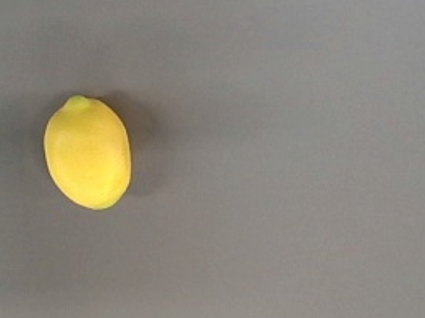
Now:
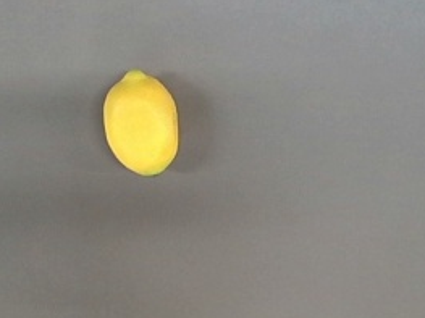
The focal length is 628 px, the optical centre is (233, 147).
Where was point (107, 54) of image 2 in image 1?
[45, 72]
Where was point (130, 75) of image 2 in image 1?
[72, 102]
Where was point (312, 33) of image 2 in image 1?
[277, 44]
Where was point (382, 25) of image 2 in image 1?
[354, 33]
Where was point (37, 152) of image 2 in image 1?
out of view
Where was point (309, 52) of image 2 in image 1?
[273, 65]
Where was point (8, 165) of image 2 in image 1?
out of view
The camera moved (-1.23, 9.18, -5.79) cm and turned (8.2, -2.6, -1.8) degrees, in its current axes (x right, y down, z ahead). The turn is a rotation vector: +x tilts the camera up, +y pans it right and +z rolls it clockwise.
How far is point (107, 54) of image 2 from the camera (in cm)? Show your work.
Same point in image 1: (45, 72)
Lens distortion: small
With the camera's turn undone = (45, 72) rotated by (-8.2, 2.6, 1.8) degrees = (78, 157)
Shift in y = 157 - 54 = 103 px
Pixels from centre = 157 - 147 = 10 px
Depth = (focal length * move down - pixels from centre * move ahead) / shift = (628 * 9.18 - 10 * (-5.79)) / 103 = (5765.04 - (-57.9)) / 103 = 5822.94 / 103 = 56.5 cm
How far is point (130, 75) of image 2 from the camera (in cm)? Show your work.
Same point in image 1: (72, 102)
Lens distortion: small
With the camera's turn undone = (72, 102) rotated by (-8.2, 2.6, 1.8) degrees = (102, 187)
Shift in y = 187 - 75 = 112 px
Pixels from centre = 187 - 147 = 40 px
Depth = (focal length * move down - pixels from centre * move ahead) / shift = (628 * 9.18 - 40 * (-5.79)) / 112 = (5765.04 - (-231.6)) / 112 = 5996.64 / 112 = 53.5 cm
